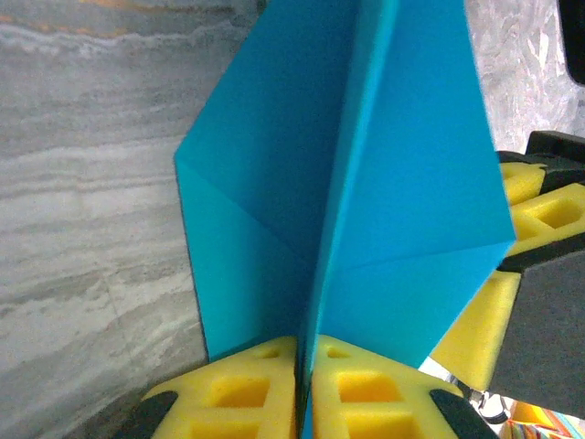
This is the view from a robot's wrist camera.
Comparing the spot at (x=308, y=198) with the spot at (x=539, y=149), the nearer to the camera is the spot at (x=308, y=198).
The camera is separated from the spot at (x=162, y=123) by 6.4cm.
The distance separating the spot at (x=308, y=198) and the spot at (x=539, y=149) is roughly 11.4cm.
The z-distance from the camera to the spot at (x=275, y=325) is 8.2cm.
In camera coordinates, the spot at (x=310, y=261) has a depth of 7.3cm.
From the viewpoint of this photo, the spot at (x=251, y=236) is 7.2cm away.
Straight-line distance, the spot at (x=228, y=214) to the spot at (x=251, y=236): 0.6cm.
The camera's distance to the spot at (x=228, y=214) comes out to 7.0cm.
